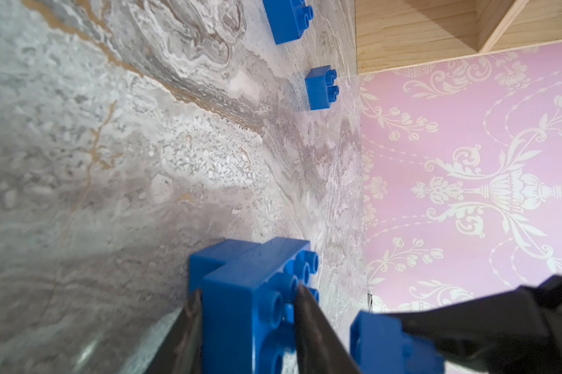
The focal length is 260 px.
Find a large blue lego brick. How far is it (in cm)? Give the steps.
Position in the image: (288, 13)
Edge pixels: (267, 16), (306, 5)
Size in the image = √((306 − 267)² + (16 − 5)²) = 41 px
Actual size ≈ 3.0 cm
Depth = focal length × actual size ÷ size in the image = 260 × 3.0 ÷ 41 = 19.0 cm
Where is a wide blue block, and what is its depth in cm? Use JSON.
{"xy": [322, 90], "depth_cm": 25.4}
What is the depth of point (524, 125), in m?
0.513
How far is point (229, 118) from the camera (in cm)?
14.1
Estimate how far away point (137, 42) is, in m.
0.093
